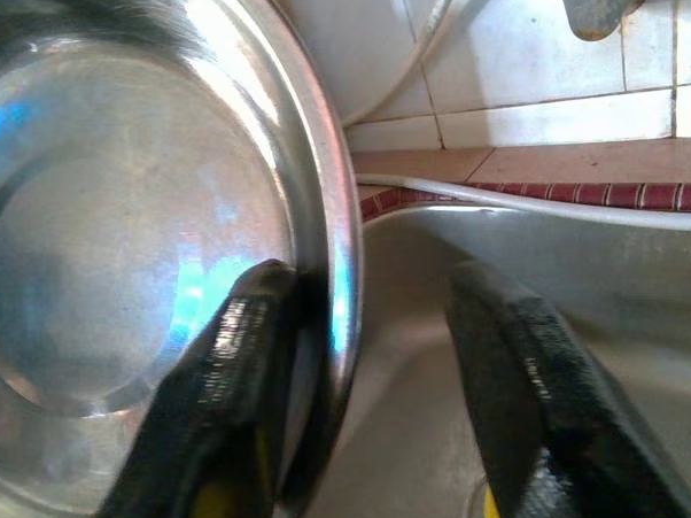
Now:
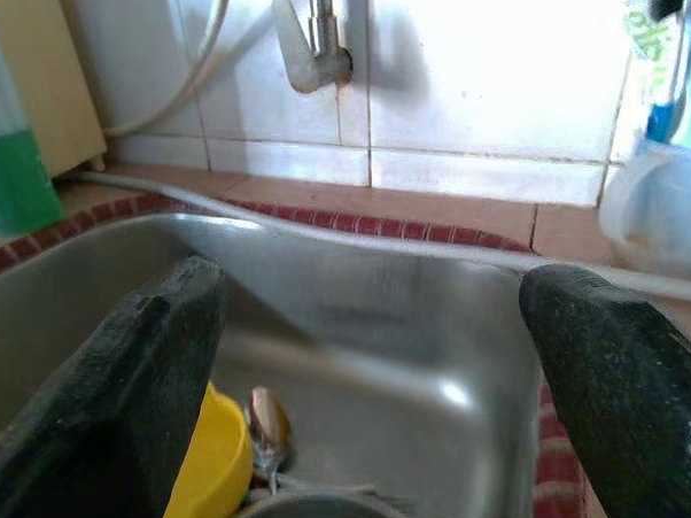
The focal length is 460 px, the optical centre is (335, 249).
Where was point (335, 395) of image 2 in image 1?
[648, 406]
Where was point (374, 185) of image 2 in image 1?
[682, 134]
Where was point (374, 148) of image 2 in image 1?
[683, 86]
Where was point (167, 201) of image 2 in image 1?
[412, 195]
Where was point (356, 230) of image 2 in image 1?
[678, 204]
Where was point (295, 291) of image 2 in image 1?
[581, 283]
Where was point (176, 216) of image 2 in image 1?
[424, 209]
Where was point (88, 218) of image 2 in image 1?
hidden
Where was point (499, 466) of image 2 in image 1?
out of view
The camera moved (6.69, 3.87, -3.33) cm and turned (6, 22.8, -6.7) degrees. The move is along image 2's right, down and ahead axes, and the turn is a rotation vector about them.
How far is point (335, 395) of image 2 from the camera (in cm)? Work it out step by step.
Match in image 1: (648, 406)
Lens distortion: small
With the camera's turn undone = (648, 406) rotated by (-6, -22.8, 6.7) degrees = (416, 455)
Parallax in x = 416 - 335 = 81 px
Pixels from centre = 416 - 335 = 81 px
Depth = (focal length · move right - pixels from centre · move ahead) / parallax = (460 · 6.69 - 81 · (-3.33)) / 81 = (3077.4 - (-269.73)) / 81 = 3347.13 / 81 = 41.3 cm
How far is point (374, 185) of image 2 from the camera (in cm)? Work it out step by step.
Match in image 1: (682, 134)
Lens distortion: small
With the camera's turn undone = (682, 134) rotated by (-6, -22.8, 6.7) degrees = (455, 224)
Parallax in x = 455 - 374 = 81 px
Pixels from centre = 455 - 335 = 120 px
Depth = (focal length · move right - pixels from centre · move ahead) / parallax = (460 · 6.69 - 120 · (-3.33)) / 81 = (3077.4 - (-399.6)) / 81 = 3477 / 81 = 42.9 cm
